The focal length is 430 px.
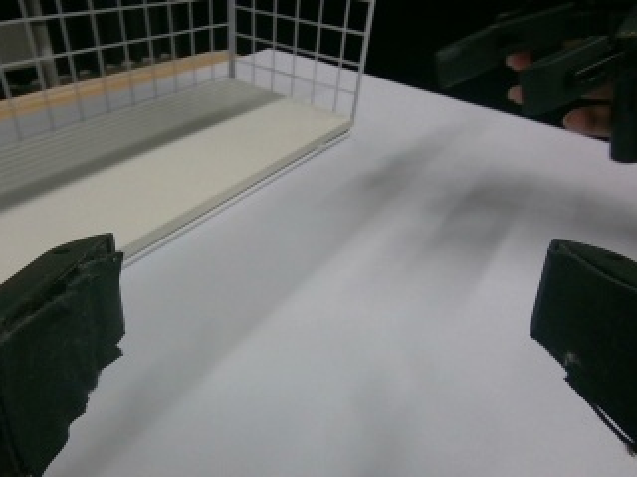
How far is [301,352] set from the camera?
0.678 feet

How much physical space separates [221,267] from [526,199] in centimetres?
25.3

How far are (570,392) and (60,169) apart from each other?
0.323 metres

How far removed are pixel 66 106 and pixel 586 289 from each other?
0.414 metres

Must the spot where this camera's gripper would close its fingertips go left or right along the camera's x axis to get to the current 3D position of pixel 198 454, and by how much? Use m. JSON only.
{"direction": "left", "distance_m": 0.047}

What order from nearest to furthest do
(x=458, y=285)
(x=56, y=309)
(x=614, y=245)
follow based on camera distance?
(x=56, y=309)
(x=458, y=285)
(x=614, y=245)

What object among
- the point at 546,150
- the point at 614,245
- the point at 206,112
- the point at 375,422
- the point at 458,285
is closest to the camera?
the point at 375,422

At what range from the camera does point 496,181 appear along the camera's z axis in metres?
0.375

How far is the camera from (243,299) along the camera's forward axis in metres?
0.230

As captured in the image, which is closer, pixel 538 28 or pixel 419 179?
pixel 538 28

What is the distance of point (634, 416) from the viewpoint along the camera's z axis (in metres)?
0.075

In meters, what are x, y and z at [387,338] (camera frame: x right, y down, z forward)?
(0.034, 0.051, 0.221)

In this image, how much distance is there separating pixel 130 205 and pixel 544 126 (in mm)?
452

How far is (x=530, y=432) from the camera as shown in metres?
0.191

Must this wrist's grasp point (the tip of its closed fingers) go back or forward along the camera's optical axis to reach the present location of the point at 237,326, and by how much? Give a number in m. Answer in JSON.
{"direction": "forward", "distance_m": 0.100}

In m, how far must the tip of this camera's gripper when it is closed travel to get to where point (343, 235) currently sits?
0.175

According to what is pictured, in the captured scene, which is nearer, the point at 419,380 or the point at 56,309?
the point at 56,309

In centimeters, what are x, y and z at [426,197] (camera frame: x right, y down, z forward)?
(8.3, -3.2, 34.1)

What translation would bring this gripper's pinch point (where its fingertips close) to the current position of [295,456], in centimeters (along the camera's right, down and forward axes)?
(-1.0, 7.7, 5.3)

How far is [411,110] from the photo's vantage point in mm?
489

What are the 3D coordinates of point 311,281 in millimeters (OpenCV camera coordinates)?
(-5, 25, 248)

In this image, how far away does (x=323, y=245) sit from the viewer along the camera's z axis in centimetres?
27.6

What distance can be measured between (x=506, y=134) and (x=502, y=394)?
1.100 ft

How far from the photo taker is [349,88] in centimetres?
51.8

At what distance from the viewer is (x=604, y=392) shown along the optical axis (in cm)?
8.1

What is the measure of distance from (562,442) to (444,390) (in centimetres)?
5.0

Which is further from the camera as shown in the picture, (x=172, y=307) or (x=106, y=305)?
(x=172, y=307)
